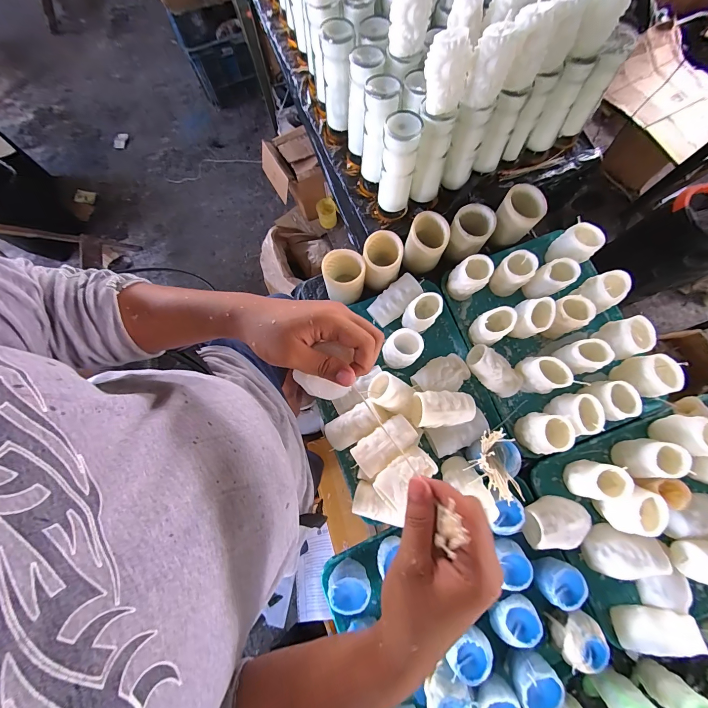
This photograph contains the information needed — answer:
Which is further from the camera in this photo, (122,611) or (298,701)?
(298,701)

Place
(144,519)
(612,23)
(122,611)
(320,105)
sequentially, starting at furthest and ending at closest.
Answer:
(320,105)
(612,23)
(144,519)
(122,611)

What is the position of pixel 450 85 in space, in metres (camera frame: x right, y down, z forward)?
(0.152, -0.423, 0.506)

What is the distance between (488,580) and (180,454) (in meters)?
0.265

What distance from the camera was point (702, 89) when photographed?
142.0 cm

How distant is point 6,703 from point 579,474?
0.729 metres

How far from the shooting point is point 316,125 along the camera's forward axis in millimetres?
794

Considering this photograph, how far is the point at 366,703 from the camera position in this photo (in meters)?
0.241

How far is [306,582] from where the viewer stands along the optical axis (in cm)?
101.7

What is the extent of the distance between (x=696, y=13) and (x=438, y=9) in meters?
2.030

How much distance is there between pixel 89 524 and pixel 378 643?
0.729 feet

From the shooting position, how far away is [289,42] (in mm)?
842

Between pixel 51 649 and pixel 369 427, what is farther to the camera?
pixel 369 427

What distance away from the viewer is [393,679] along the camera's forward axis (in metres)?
0.232

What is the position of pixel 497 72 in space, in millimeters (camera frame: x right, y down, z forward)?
(228, -447, 510)

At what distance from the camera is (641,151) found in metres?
1.449

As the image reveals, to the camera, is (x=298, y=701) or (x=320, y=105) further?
(x=320, y=105)

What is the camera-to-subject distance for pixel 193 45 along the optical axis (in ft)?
4.459

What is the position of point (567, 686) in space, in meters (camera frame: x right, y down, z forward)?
(0.380, 0.591, 0.570)

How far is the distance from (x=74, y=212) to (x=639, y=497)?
7.220 ft

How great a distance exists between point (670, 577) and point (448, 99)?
889 mm

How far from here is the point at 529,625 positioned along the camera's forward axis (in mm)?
528

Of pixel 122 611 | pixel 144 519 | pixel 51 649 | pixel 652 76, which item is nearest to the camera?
pixel 51 649
